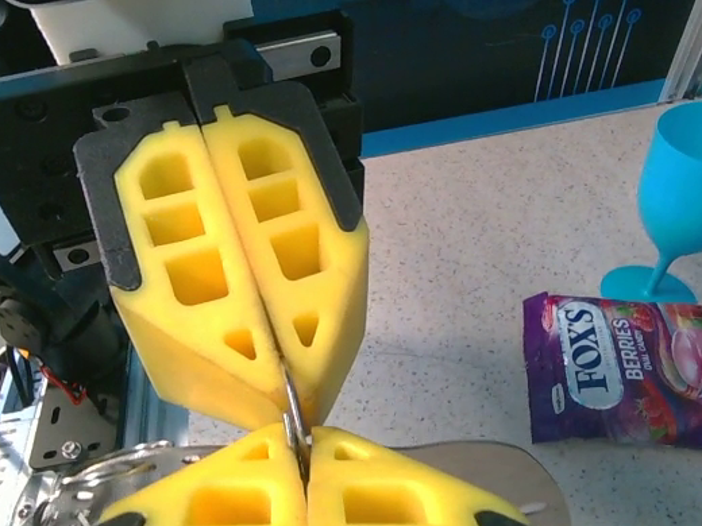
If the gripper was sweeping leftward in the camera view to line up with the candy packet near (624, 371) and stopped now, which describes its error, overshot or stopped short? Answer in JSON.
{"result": "overshot"}
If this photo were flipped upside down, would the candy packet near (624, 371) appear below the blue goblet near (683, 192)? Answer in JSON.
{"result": "no"}
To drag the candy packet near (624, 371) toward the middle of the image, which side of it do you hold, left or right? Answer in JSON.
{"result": "left"}
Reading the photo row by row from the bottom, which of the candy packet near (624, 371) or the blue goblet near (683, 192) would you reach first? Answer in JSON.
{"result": "the candy packet"}
